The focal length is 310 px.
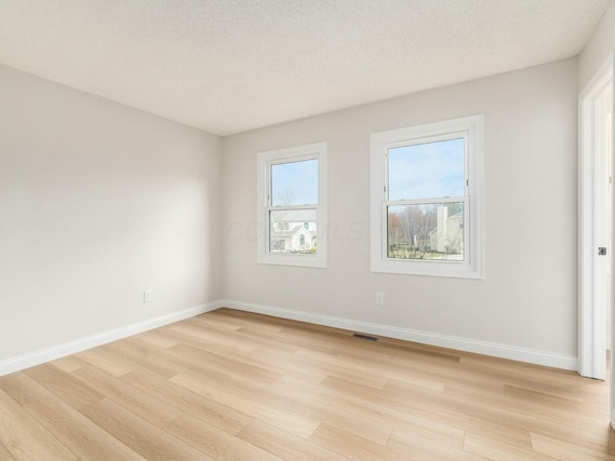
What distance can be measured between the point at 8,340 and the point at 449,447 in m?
3.33

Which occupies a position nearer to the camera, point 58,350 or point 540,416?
point 540,416

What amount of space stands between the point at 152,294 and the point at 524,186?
398 cm

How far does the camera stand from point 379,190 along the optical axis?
3420mm

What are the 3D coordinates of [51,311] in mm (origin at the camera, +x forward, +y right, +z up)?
(2745, -2343, -739)

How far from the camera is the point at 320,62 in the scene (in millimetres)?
2585

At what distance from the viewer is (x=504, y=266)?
285 cm

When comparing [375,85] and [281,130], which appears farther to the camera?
[281,130]

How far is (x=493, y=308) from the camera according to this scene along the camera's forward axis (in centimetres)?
290

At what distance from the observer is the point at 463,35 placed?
2273 mm

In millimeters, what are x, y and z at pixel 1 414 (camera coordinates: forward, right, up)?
(1916, -1966, -1179)

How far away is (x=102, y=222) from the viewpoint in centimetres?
313

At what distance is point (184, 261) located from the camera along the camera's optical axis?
13.3 ft

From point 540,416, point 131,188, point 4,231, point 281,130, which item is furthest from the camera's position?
point 281,130

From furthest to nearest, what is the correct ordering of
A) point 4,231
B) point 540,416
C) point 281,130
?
point 281,130
point 4,231
point 540,416

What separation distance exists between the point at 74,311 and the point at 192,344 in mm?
1168

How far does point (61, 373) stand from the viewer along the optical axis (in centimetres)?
248

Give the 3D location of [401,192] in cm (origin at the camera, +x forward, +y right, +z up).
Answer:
(337, 99, 40)

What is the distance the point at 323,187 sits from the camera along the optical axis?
3758mm

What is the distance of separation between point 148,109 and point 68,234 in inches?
63.8

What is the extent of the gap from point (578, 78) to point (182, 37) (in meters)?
3.08

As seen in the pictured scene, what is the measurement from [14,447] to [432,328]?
322 cm

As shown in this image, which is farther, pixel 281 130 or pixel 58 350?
pixel 281 130
